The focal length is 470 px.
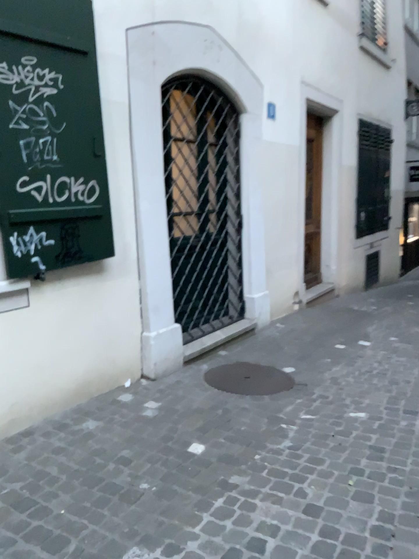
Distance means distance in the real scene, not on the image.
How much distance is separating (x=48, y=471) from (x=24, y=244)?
48.0 inches

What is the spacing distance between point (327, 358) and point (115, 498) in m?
2.59

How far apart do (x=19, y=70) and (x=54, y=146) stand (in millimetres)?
435

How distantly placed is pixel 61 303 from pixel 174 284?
132cm

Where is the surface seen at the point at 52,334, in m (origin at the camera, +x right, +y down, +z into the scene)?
(-0.99, 0.38, 2.96)

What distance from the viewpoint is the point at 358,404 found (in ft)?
10.5

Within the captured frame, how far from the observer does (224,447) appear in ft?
8.56

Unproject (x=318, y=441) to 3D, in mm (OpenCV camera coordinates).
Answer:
(629, 959, 2678)

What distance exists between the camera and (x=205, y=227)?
462 cm

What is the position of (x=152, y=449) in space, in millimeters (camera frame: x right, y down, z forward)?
(-306, 968, 2570)

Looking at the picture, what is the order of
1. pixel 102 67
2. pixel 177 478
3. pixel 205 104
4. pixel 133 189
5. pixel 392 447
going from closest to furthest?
pixel 177 478 < pixel 392 447 < pixel 102 67 < pixel 133 189 < pixel 205 104

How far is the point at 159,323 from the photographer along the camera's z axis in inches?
146

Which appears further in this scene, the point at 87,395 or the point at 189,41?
the point at 189,41

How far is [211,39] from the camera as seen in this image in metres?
4.09

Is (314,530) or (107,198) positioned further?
(107,198)

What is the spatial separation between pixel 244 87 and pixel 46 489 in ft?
12.9

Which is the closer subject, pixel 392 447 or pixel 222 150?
pixel 392 447

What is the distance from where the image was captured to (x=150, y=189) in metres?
3.57

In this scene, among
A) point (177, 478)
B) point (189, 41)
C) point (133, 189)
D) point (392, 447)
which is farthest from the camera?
point (189, 41)

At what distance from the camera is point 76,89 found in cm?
288

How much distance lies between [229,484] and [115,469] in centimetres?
58

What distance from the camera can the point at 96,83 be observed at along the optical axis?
3.00 m

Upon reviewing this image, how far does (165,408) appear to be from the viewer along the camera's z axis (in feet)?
10.2
